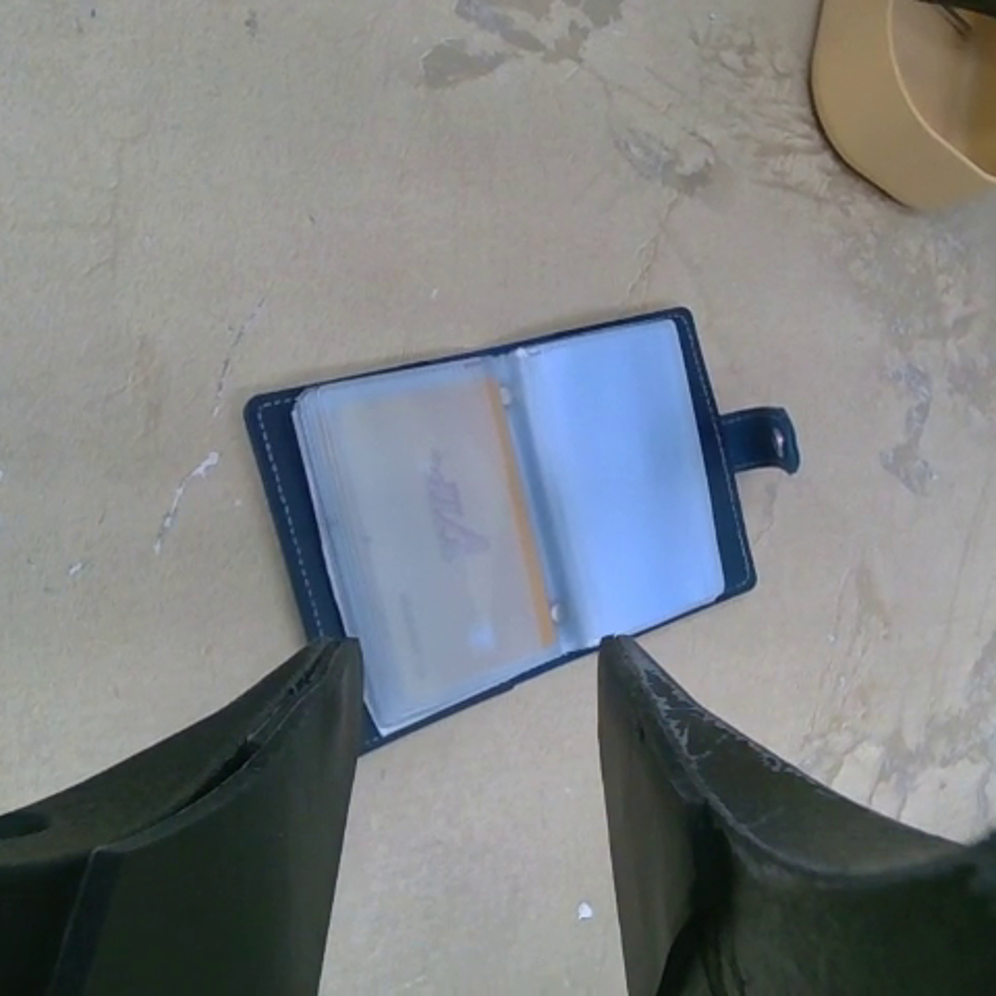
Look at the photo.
Q: Relative to the gripper, how far over to the left or right is the card holder at (x=501, y=482)?
A: Relative to the jaws, the side-to-side position of the card holder at (x=501, y=482) is 1 mm right.
